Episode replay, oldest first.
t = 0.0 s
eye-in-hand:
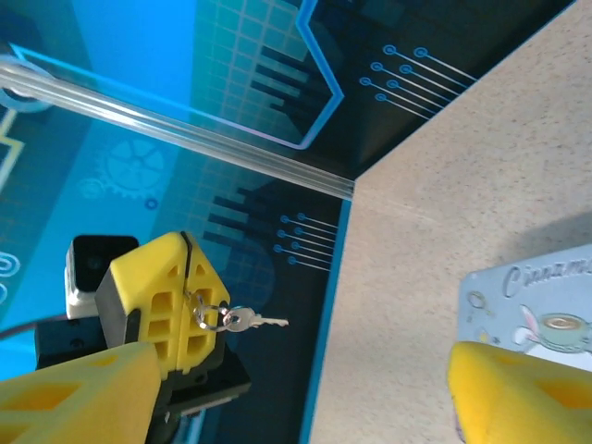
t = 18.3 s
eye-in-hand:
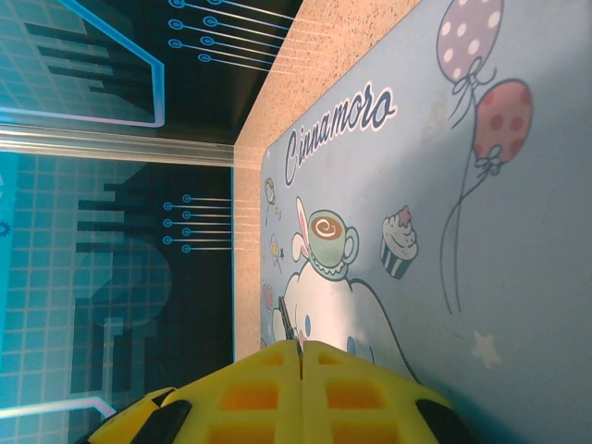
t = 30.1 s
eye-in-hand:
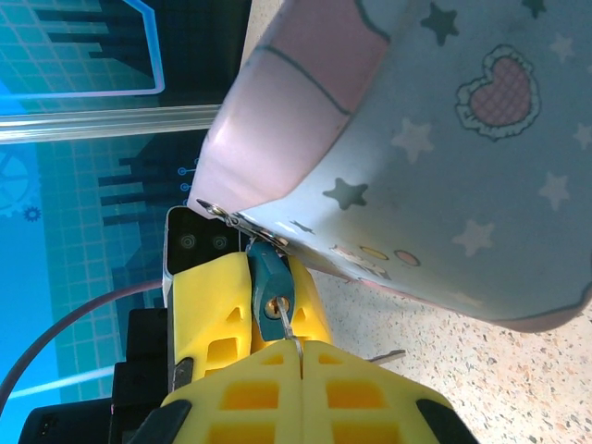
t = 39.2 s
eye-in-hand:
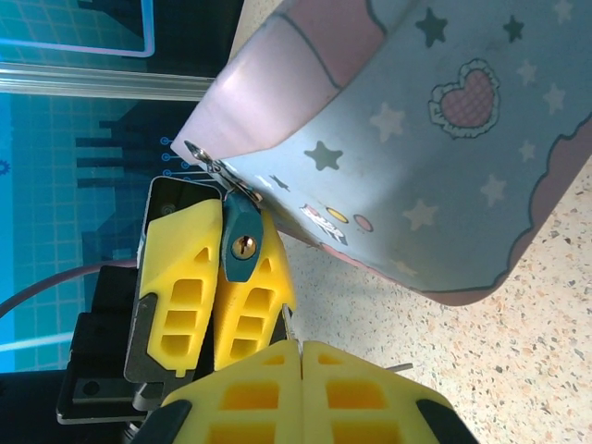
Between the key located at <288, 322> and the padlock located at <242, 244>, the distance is 1.6 inches.
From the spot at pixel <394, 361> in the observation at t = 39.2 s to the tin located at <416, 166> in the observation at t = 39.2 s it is 8.8 inches.
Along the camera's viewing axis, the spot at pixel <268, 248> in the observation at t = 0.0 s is 33.0 inches out.
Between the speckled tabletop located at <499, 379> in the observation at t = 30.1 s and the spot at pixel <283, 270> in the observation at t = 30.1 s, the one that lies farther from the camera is the speckled tabletop located at <499, 379> in the observation at t = 30.1 s.
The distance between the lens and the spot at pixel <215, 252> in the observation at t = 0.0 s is 31.4 inches.
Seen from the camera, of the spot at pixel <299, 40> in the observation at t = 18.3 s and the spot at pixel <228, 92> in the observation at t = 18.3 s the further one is the spot at pixel <228, 92> in the observation at t = 18.3 s.
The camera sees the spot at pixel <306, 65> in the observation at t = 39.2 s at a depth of 2.2 inches.
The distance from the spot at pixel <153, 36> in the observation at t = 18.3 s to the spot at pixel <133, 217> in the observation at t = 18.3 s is 15.8 inches.
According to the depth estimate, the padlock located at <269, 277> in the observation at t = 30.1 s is 4.3 inches from the camera.
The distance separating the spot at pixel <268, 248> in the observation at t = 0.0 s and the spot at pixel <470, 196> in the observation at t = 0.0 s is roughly 19.3 inches.
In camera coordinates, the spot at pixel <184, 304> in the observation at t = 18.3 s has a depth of 29.9 inches.
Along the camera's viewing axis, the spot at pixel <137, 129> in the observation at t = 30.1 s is 30.8 inches out.
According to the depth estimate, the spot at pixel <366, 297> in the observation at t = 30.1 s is 12.4 inches from the camera.
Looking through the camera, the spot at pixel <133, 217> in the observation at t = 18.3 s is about 29.5 inches away.
